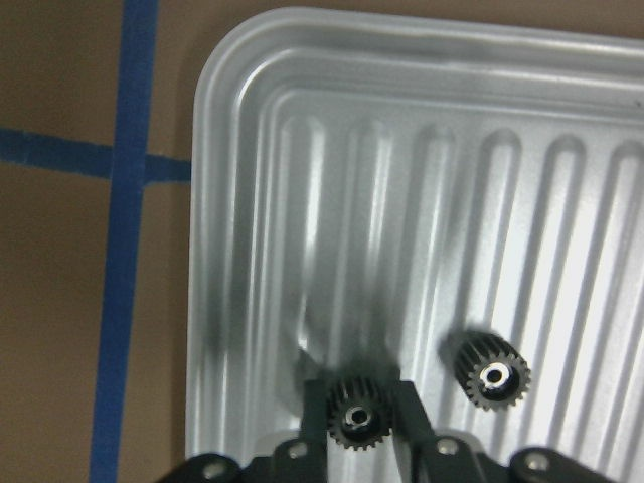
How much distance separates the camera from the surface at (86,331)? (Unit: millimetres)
154 mm

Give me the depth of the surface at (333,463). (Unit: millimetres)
165 mm

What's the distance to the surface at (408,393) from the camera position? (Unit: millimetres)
145 mm

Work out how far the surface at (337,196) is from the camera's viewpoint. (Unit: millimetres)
145 mm

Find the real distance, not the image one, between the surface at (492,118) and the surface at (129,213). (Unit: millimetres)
115 mm

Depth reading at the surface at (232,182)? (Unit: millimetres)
141 mm

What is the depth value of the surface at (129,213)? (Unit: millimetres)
146 mm

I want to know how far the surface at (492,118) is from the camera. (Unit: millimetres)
140 mm

